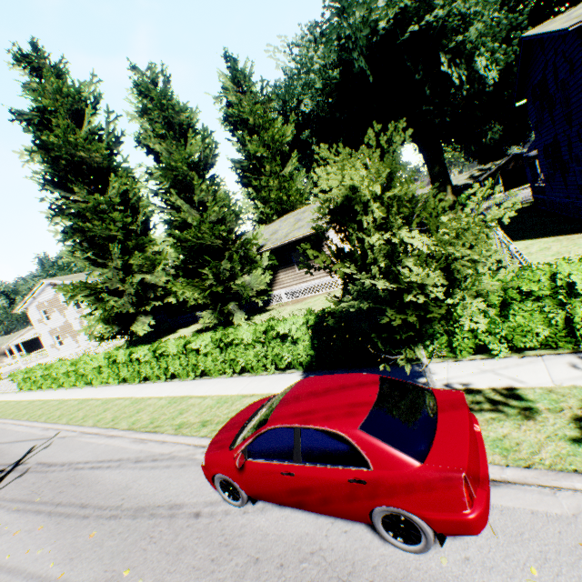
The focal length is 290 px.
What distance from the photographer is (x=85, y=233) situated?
23.0 m

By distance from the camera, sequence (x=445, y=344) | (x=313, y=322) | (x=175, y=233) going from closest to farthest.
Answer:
(x=445, y=344)
(x=313, y=322)
(x=175, y=233)

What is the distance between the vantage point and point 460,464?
3.26 meters

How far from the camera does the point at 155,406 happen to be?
36.1 ft

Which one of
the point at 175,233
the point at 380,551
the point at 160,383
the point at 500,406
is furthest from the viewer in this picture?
the point at 175,233

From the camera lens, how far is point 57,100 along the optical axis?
2366cm

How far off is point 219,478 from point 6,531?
6160 millimetres

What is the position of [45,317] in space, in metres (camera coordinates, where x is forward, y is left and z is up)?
(36.62, 30.96, -3.38)

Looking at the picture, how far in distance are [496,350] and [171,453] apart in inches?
341

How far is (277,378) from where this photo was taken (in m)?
9.60

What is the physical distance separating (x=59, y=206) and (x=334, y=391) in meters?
28.5

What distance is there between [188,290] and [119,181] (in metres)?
13.1

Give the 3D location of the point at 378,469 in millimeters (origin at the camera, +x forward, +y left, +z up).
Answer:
(3576, -1078, -2196)

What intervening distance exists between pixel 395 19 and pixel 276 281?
19859 mm

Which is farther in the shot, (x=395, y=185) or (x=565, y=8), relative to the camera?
(x=565, y=8)

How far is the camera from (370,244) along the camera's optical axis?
171 inches

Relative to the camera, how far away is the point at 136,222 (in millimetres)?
27094

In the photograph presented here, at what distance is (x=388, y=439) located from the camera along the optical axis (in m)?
3.65

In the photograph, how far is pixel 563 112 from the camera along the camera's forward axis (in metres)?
14.4

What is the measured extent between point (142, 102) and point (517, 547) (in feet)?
76.8

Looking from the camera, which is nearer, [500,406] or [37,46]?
[500,406]

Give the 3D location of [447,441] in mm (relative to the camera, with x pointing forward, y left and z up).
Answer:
(3561, -1919, -1841)

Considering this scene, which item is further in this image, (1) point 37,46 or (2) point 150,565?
(1) point 37,46
